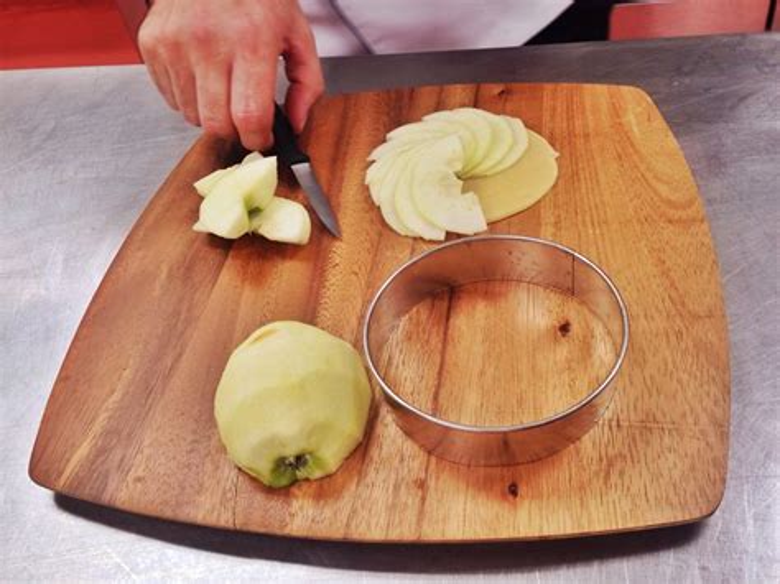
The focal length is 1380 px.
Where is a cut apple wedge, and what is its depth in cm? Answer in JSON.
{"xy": [239, 198], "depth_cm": 74.3}
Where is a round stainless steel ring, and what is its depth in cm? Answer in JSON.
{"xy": [494, 268], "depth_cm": 71.0}
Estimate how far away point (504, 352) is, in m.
0.675
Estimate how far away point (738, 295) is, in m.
0.714
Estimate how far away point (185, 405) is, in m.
0.673
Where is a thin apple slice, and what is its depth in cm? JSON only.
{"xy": [445, 190], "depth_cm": 74.5}
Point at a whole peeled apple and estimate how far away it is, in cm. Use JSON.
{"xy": [292, 403], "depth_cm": 62.2}
